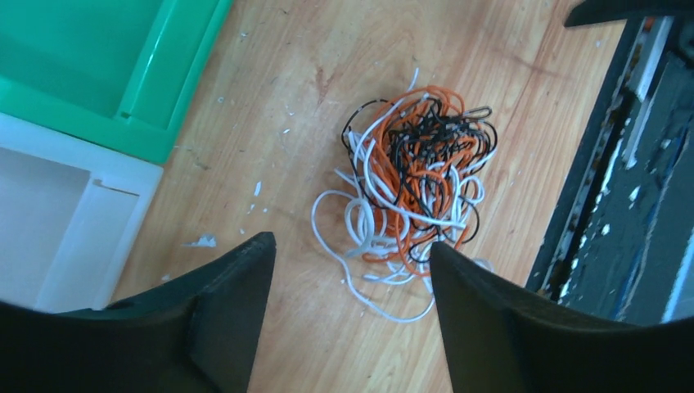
how far do I still have to push forward to be even with the green rectangular bin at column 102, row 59
Report lengths in cm. Return JSON.
=> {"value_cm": 8.6}
Relative to the gripper, how far over to the left or right is the green rectangular bin? Report lengths in cm. Return JSON. Use signs: + is right.
=> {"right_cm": -13.0}
